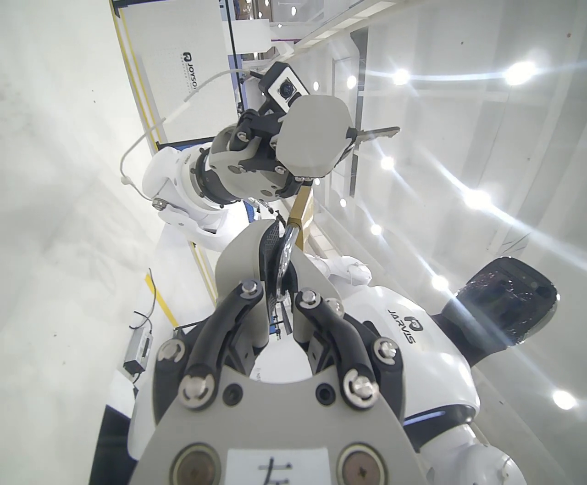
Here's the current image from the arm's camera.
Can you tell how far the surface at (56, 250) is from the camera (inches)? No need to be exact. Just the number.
8

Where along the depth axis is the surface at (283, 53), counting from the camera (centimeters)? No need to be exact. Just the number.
876

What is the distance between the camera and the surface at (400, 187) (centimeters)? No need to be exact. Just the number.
762

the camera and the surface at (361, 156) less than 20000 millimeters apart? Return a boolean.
true

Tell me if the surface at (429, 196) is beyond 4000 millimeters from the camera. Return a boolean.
true

